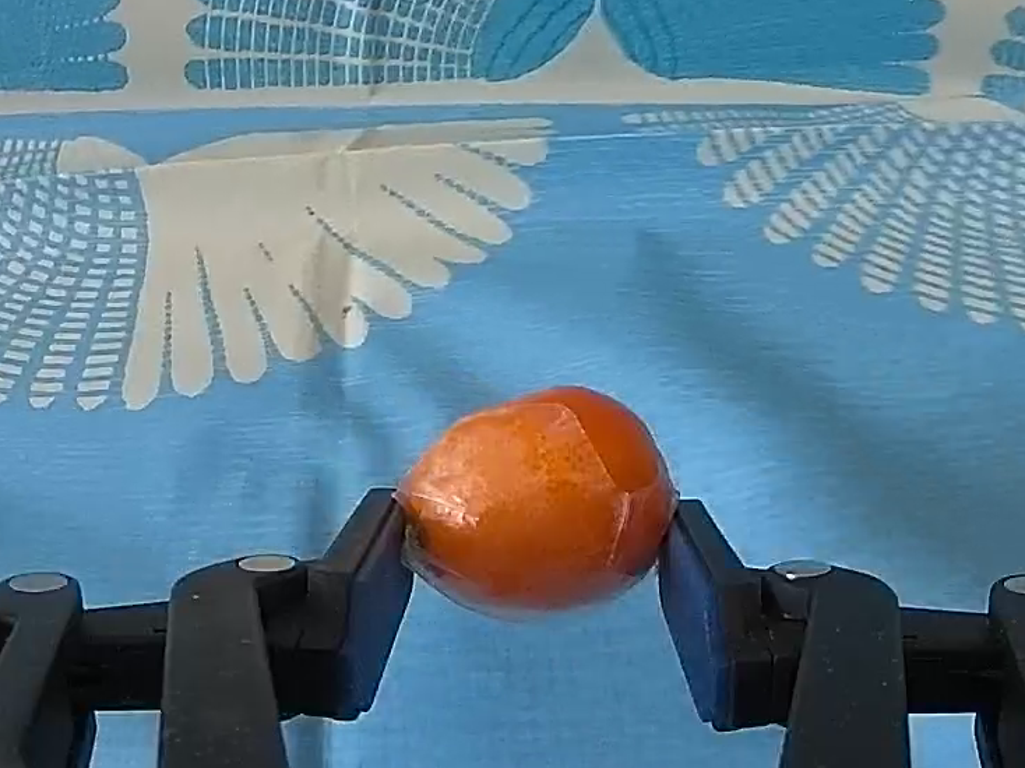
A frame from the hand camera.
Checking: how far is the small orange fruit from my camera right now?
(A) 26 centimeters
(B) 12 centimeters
B
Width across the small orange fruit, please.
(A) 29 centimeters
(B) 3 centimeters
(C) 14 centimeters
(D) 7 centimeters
B
